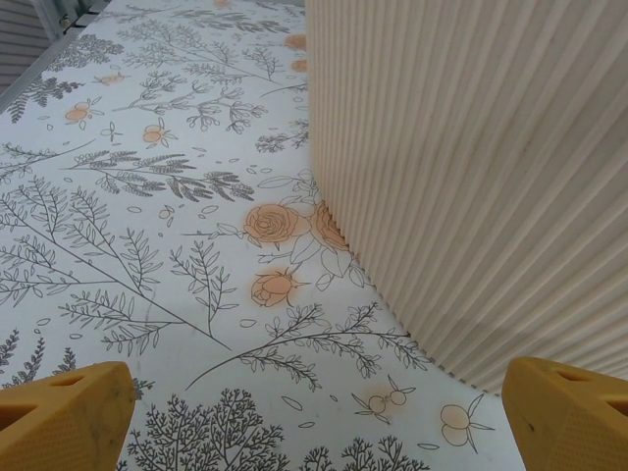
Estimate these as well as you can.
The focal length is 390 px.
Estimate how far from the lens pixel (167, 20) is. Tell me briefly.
Somewhere near 34.2 centimeters.
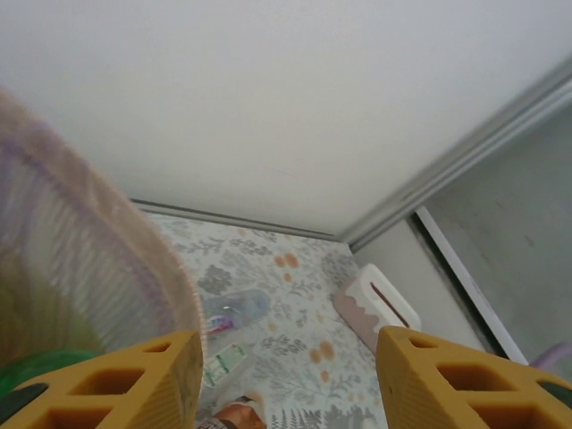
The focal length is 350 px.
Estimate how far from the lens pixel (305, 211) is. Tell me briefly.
Somewhere near 88.5 centimeters.
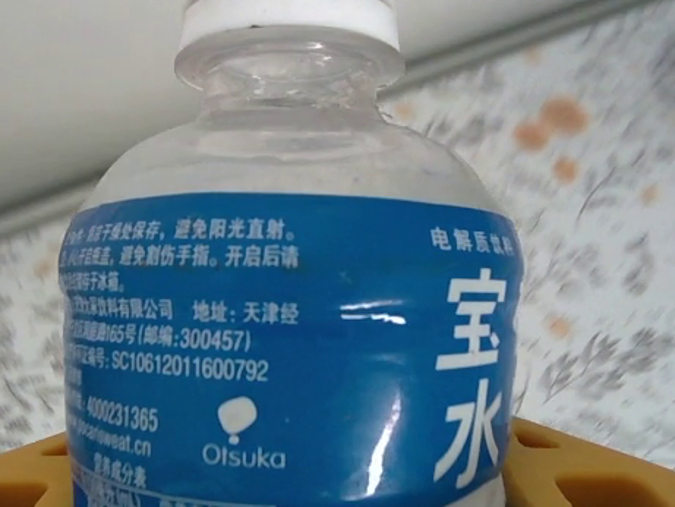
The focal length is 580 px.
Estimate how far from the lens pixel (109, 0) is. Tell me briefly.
Somewhere near 32.5 centimeters.
